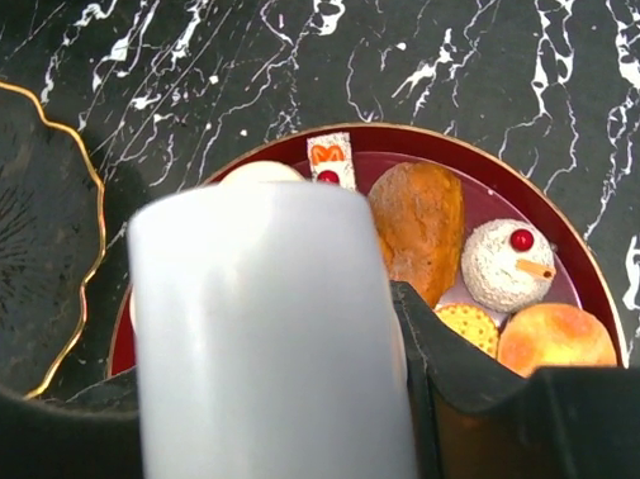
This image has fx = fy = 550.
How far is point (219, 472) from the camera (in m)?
0.068
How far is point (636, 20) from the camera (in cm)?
37.2
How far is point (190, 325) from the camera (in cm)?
7.4
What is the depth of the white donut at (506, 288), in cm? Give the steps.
Real span ≈ 5.4 cm
Edges: (508, 219), (508, 312)
Apparent span = 312 - 219 = 93 px
Distance = focal length * real span / apparent span = 550 * 5.4 / 93 = 31.9 cm
